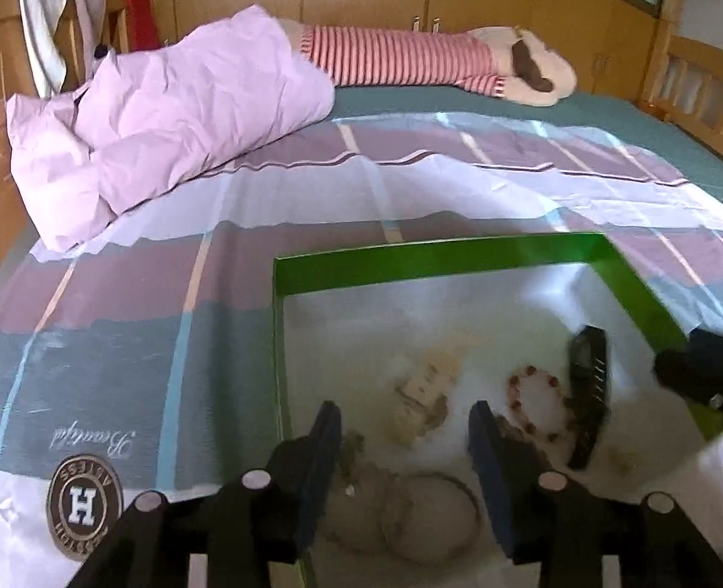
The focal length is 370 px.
(1) Is the green box at (435, 253) in excess of 10 cm from the lens? True or false?
Solution: True.
(2) Checking: how far is the striped bedsheet at (160, 318) from my camera right now?
Solution: 30.3 cm.
(3) Given the spot at pixel (181, 529) and the spot at pixel (489, 177), return the one farther from the camera.
Solution: The spot at pixel (489, 177).
(4) What's the distance to the spot at pixel (658, 155) from the camera position?
Solution: 68.8 cm.
(5) Distance of the striped bedsheet at (160, 318) relative to the green box at (435, 253)?
Solution: 24.3 cm.
